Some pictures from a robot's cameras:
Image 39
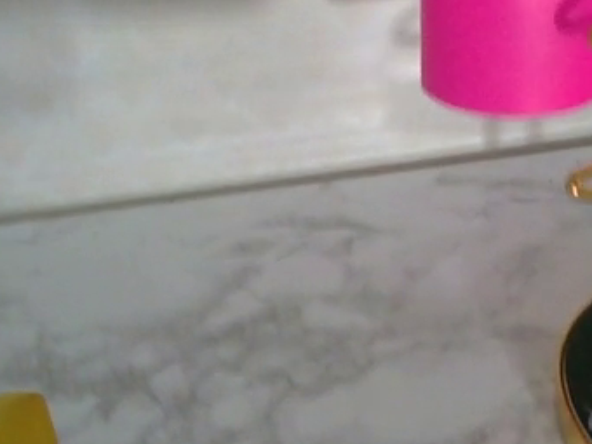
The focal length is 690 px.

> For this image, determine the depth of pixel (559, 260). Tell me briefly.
Around 399 millimetres.
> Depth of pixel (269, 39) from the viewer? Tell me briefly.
About 461 millimetres.
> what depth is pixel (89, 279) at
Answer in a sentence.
Its depth is about 458 millimetres.
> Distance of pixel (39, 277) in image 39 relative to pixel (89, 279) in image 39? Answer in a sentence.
It's about 36 millimetres.
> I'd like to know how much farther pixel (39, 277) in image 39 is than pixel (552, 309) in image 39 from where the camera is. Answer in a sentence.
I'd say 99 millimetres.
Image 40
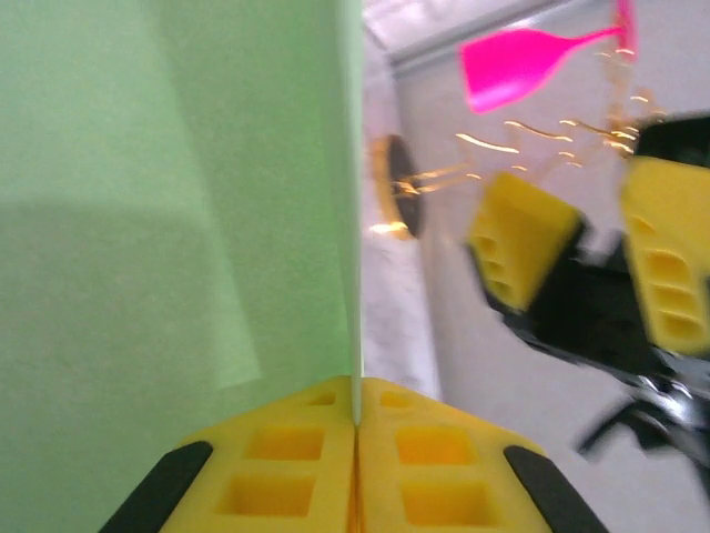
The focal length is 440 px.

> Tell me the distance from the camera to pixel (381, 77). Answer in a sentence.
The depth is 685 millimetres.
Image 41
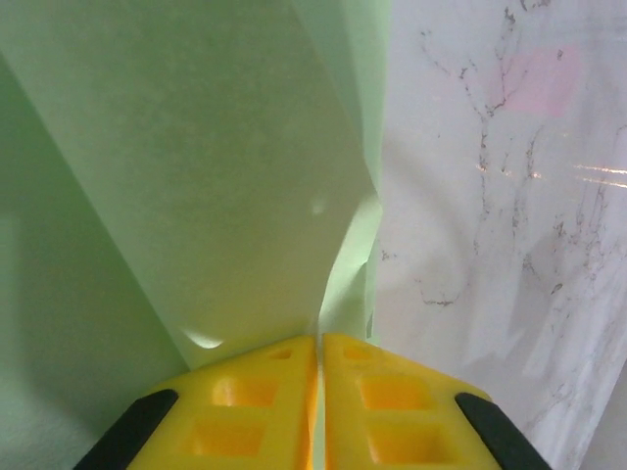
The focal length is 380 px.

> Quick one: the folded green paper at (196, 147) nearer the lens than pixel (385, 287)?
yes
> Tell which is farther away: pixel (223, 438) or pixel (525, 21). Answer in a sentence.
The farther one is pixel (525, 21).
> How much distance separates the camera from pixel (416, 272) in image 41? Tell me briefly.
112 millimetres, roughly.
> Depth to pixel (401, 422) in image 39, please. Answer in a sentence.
The depth is 328 millimetres.
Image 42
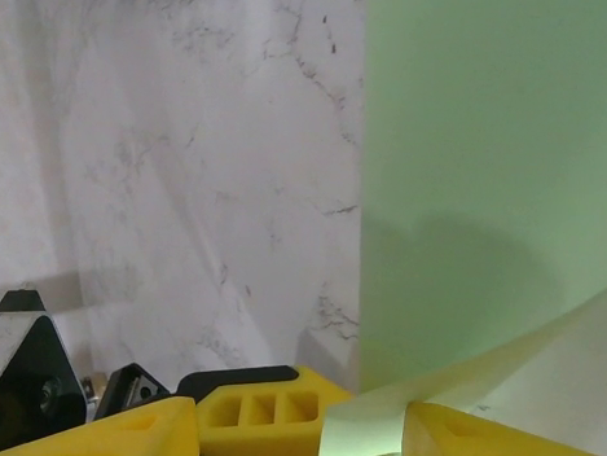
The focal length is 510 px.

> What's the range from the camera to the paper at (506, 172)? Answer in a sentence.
It's 112 millimetres away.
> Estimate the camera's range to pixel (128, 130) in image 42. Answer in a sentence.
It's roughly 361 millimetres from the lens.
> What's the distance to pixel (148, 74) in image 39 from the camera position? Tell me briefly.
Roughly 475 millimetres from the viewpoint.
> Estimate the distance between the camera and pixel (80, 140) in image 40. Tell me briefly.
Estimated at 131 millimetres.
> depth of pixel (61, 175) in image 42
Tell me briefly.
Roughly 657 millimetres from the viewpoint.
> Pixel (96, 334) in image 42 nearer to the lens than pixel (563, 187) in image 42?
no
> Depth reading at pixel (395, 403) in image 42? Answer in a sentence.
It's 99 millimetres away.
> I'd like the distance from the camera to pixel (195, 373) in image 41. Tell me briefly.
69 millimetres or so.
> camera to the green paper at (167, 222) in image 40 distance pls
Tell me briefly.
Somewhere near 137 millimetres.
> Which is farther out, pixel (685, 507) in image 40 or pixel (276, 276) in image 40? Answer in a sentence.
The farther one is pixel (685, 507) in image 40.
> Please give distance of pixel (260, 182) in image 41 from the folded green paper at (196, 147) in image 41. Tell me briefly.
About 13 millimetres apart.
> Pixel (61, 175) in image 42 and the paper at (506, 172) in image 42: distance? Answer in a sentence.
The distance is about 656 millimetres.
